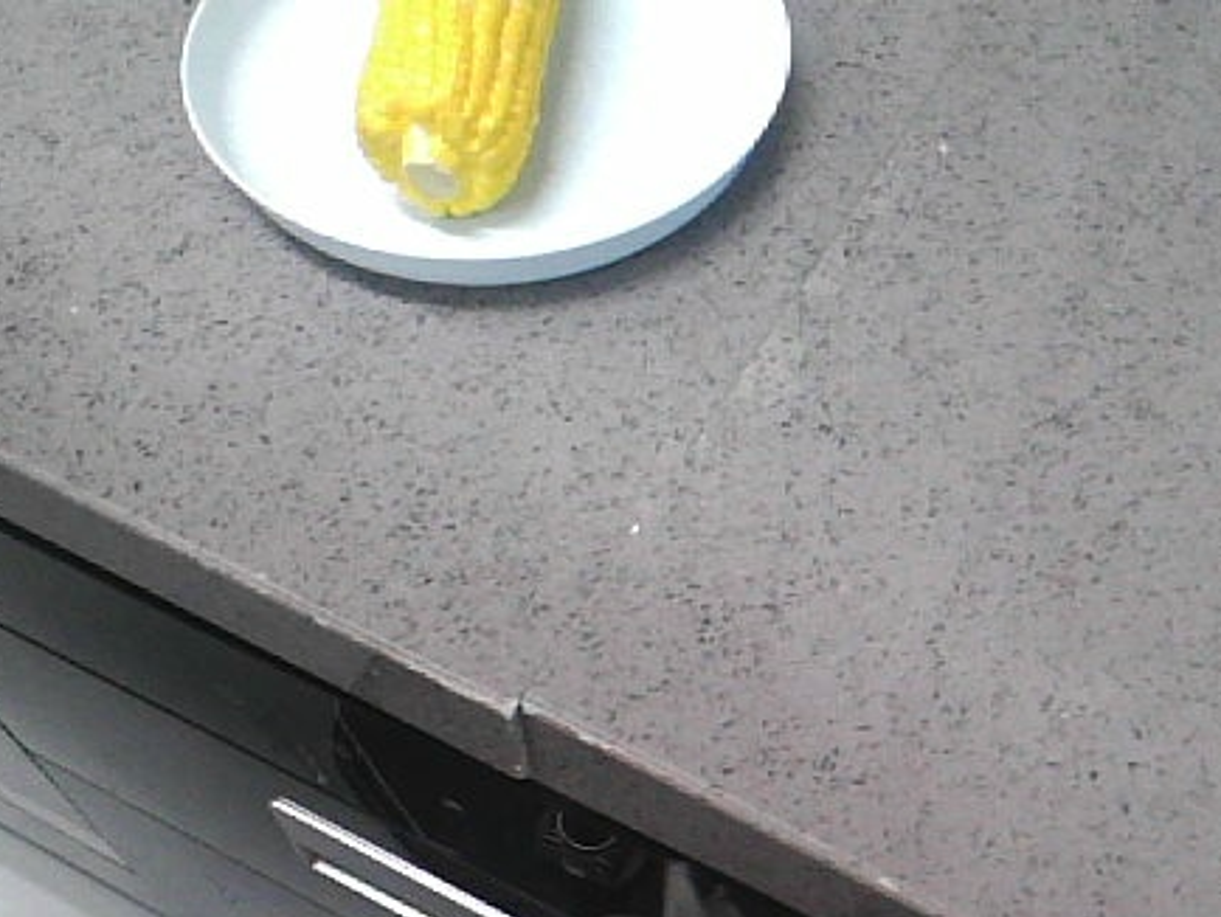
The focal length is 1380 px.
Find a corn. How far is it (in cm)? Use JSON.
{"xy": [451, 77], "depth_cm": 37.6}
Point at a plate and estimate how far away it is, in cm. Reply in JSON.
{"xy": [665, 85], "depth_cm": 44.1}
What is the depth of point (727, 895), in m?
0.376
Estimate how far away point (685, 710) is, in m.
0.334
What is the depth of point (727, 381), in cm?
38.6
